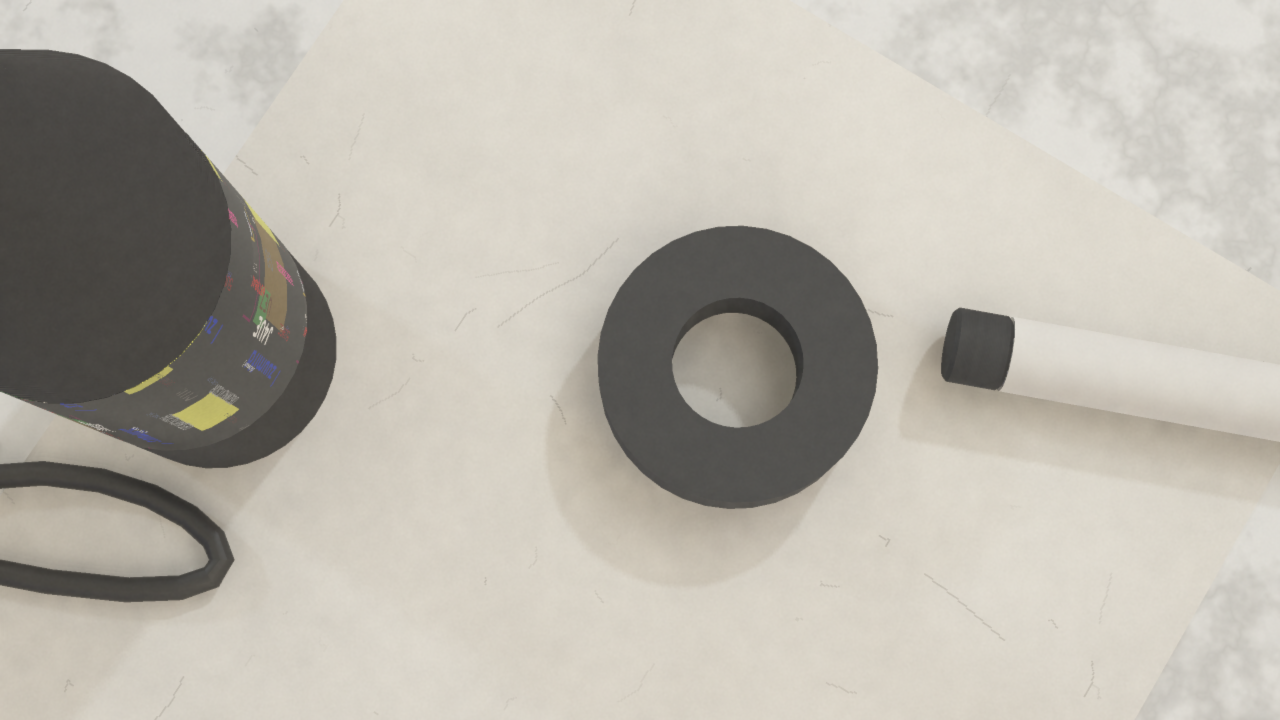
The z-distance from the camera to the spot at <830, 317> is 414 millimeters.
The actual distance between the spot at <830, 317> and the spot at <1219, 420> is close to 98 millimeters.
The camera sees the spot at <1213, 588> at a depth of 422 millimeters.
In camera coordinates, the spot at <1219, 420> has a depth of 414 millimeters.
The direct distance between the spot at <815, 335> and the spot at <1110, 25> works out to 120 millimeters.
